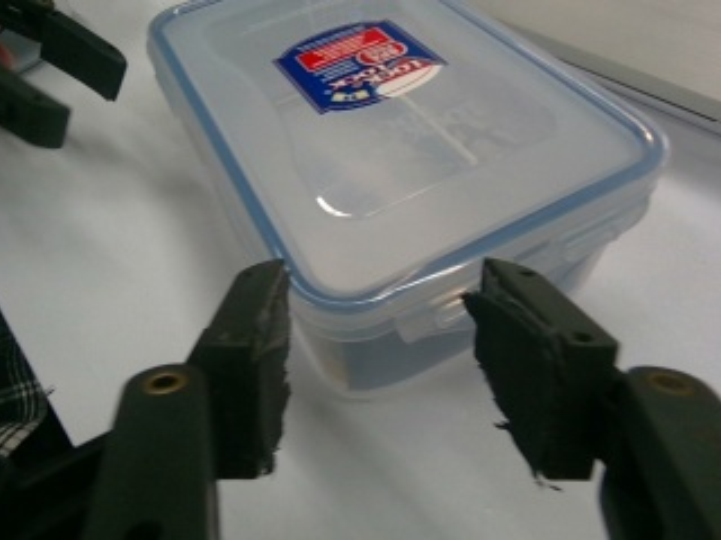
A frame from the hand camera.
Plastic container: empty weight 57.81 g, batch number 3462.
Guess how far the spot at (x=451, y=59) is from the lens. Tell me briefly.
Answer: The scene depth at the spot at (x=451, y=59) is 17.8 centimeters.
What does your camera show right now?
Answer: A clear plastic food container with a blue-edged lid sits on a white surface between two black gripper fingers, with part of another black gripper at the upper left.
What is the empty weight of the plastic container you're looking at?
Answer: 57.81 g
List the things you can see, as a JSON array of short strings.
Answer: ["clear plastic food container with lid", "blue and red label", "black gripper fingers", "another black gripper at the upper left", "white surface", "black and white checked fabric"]
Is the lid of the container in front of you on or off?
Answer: On
